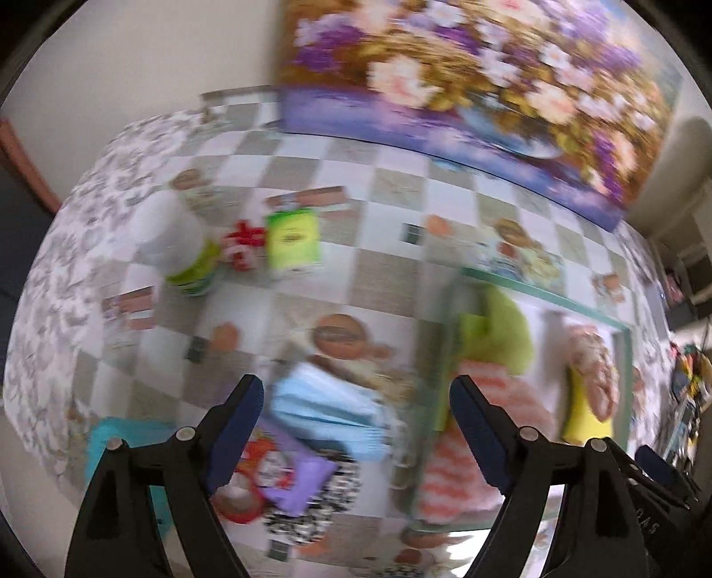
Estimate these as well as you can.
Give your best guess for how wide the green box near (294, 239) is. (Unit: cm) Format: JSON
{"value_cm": 5.3}

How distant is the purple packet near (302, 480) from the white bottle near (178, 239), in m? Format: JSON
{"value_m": 0.193}

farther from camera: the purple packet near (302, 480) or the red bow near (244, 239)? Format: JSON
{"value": "red bow"}

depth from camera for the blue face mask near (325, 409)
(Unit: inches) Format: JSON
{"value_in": 7.7}

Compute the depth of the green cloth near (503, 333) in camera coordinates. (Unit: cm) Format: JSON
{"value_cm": 19.5}

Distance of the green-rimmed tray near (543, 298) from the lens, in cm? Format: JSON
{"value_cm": 24.2}

